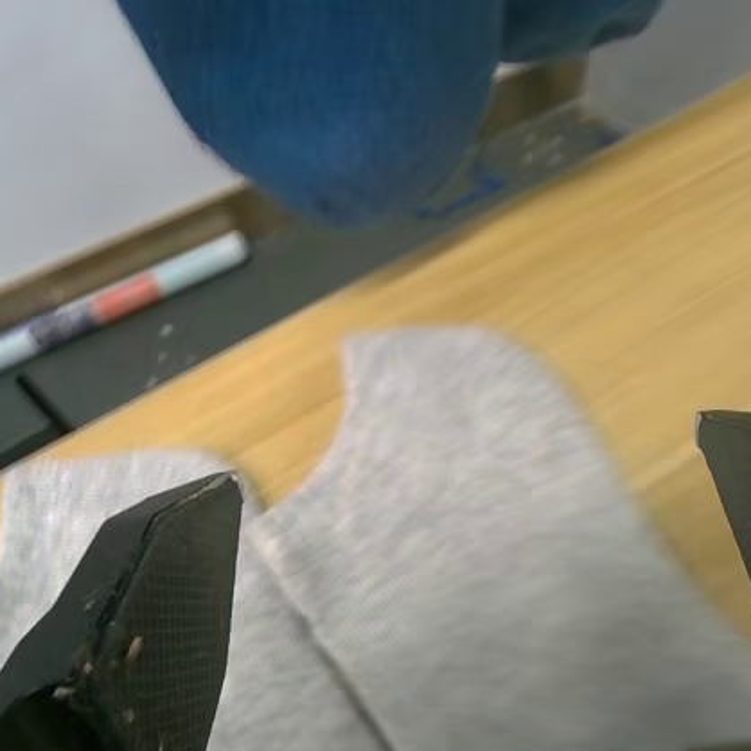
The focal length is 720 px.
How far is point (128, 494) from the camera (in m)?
0.184
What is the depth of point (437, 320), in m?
0.211
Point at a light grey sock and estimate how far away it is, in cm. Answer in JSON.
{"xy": [471, 557], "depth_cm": 16.7}
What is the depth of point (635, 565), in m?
0.167
